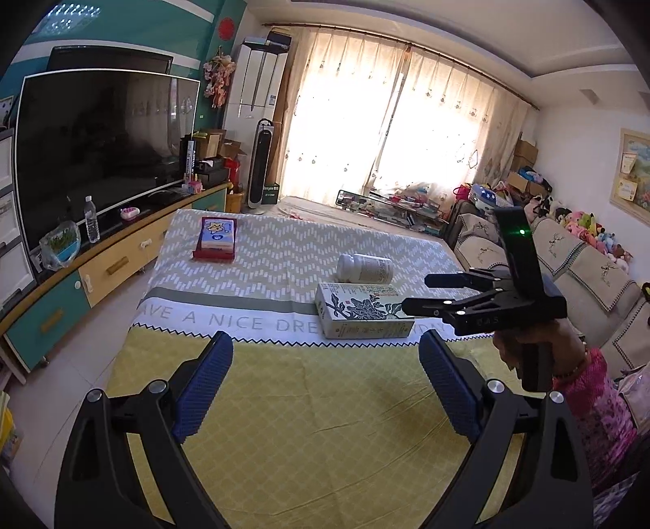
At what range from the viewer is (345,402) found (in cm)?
21.7

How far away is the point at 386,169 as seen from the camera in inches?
105.43

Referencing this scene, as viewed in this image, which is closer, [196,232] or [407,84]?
[196,232]

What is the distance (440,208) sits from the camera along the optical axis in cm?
268.6

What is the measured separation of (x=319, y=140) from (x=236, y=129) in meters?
0.977

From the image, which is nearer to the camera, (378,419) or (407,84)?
(378,419)

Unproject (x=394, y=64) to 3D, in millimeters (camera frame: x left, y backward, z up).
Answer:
(-805, -2025, 2279)

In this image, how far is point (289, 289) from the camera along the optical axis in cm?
34.9

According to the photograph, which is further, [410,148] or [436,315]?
[410,148]

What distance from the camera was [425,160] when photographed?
2536 mm

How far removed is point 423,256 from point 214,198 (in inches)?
71.17

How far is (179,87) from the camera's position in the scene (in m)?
1.221

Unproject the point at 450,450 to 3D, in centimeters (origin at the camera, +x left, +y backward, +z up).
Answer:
(-12.7, -17.6, -18.2)

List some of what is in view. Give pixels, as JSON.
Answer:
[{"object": "pink patterned sleeve", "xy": [602, 412]}]

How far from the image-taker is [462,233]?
2.046m

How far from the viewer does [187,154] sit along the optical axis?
159.0 centimetres

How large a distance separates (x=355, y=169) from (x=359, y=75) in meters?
1.156

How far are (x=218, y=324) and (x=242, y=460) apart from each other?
156 millimetres
